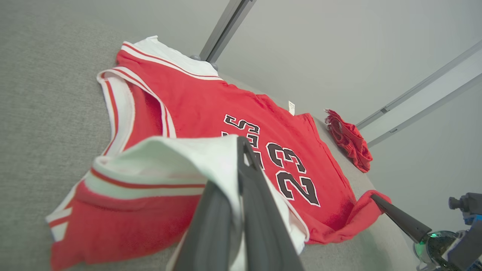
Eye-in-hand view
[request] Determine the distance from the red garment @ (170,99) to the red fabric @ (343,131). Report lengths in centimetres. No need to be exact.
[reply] 47 centimetres
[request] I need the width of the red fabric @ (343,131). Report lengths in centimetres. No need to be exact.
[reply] 6 centimetres
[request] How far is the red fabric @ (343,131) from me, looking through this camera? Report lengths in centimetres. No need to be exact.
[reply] 51 centimetres
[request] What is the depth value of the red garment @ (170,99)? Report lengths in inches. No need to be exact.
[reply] 9 inches
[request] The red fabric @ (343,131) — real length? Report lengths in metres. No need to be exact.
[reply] 0.21 metres
